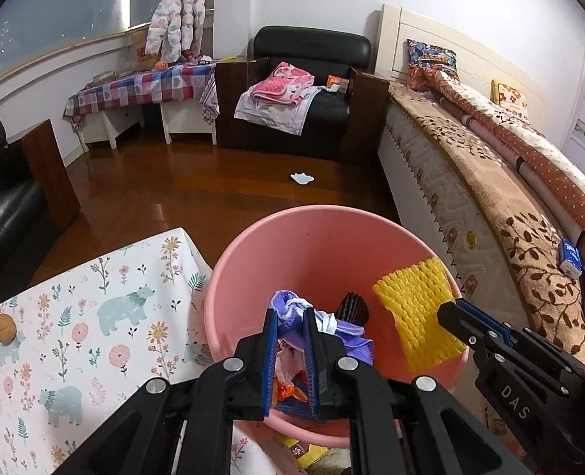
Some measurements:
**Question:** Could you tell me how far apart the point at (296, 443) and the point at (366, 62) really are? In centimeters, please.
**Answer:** around 194.3cm

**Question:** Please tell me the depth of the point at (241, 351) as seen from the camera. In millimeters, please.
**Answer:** around 85mm

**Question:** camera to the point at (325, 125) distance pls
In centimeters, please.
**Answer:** around 123.4cm

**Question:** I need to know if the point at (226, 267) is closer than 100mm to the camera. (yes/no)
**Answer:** no

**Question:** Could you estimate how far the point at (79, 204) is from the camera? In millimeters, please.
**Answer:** around 950mm

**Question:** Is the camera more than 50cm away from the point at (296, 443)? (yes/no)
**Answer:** no

